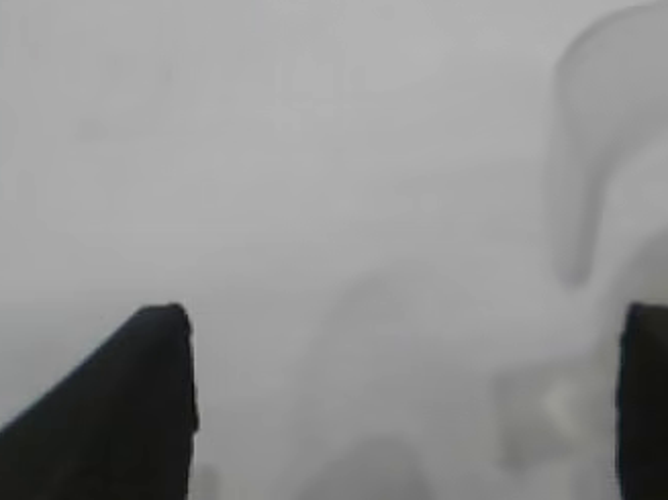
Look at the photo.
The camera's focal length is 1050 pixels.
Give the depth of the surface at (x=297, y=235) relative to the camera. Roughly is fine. 21 centimetres.
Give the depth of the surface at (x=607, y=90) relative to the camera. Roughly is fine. 22 centimetres.
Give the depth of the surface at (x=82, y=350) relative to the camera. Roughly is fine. 20 centimetres.
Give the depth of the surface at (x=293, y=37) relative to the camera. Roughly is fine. 25 centimetres.
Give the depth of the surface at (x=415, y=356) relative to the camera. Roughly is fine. 19 centimetres.
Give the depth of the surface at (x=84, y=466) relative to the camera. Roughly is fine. 9 centimetres.
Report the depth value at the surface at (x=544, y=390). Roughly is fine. 18 centimetres.
